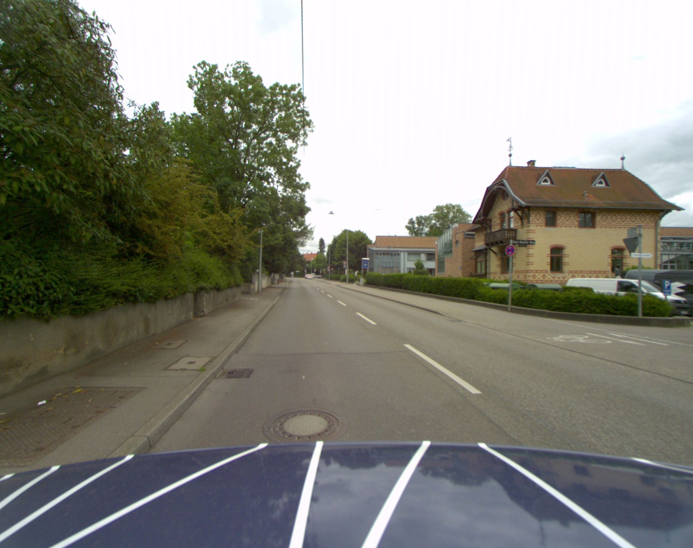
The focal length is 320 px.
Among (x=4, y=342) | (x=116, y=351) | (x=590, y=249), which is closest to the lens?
(x=4, y=342)

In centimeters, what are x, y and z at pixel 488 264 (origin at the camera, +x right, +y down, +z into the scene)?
(1321, -86, 3122)

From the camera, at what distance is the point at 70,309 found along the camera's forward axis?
13.4ft

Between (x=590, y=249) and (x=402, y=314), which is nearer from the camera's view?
(x=402, y=314)

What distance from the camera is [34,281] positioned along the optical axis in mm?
3550

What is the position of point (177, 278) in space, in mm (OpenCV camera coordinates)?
(-4395, 123, 7811)

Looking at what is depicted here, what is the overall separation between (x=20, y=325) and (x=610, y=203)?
3457 cm

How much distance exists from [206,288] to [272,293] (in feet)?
52.8

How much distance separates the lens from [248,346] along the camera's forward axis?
7.33 m

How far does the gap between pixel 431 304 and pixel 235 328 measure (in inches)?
359

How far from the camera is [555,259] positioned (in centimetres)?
2653

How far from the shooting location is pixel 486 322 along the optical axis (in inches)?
406

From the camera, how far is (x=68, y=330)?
4300 mm

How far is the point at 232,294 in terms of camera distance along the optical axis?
49.0 ft

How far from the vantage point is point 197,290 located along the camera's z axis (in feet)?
34.0

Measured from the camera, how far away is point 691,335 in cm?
875

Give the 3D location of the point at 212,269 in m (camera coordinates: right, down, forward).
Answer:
(-5.20, -0.16, 11.68)

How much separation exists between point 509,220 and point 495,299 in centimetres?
1667

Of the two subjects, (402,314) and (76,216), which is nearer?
(76,216)

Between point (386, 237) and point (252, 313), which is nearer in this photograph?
point (252, 313)

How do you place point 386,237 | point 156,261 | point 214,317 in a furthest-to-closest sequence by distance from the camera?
point 386,237 → point 214,317 → point 156,261

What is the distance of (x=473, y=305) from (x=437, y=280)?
7.79 meters

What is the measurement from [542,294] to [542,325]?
356 centimetres
